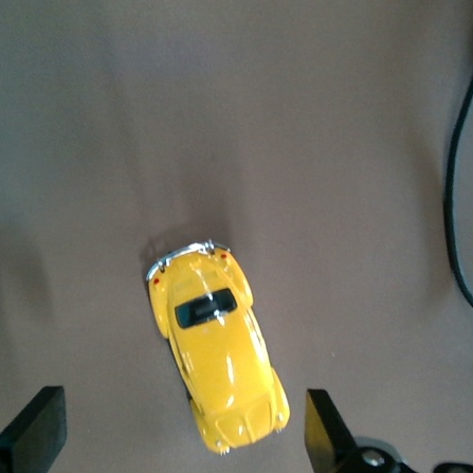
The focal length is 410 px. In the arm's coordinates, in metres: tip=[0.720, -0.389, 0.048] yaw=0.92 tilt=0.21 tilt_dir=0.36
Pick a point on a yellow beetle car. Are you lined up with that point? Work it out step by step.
Yellow beetle car: at (198, 287)
Spot straight below the gripper: (184, 377)
Offset right in the picture ≈ 0.008 m
Offset up in the picture ≈ 0.039 m
Picture right, in the arm's axes = (cos(yaw), sin(yaw)) = (cos(0.92), sin(0.92)) = (0.606, 0.796)
Picture up, in the arm's axes = (-sin(yaw), cos(yaw)) = (-0.796, 0.606)
Move = offset right × picture right + offset up × picture up = 0.008 × (0.606, 0.796) + 0.039 × (-0.796, 0.606) = (-0.026, 0.030) m
Goal = tip + move = (0.720, -0.389) + (-0.026, 0.030) = (0.694, -0.359) m
Distance to move = √((-0.026)² + 0.030²) = 0.040 m
Lined up (within 0.02 m)? 0.040 ≥ 0.02, so no
